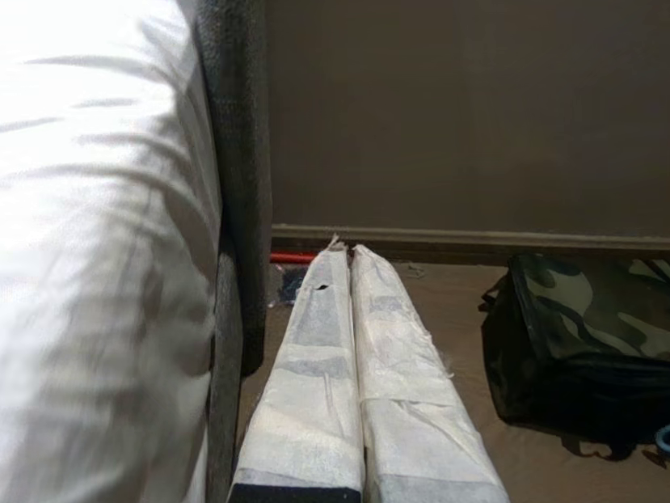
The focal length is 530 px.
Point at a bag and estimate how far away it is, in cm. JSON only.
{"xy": [625, 342], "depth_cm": 68.1}
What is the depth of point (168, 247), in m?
0.325
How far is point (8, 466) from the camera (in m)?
0.184
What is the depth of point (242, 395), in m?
0.827
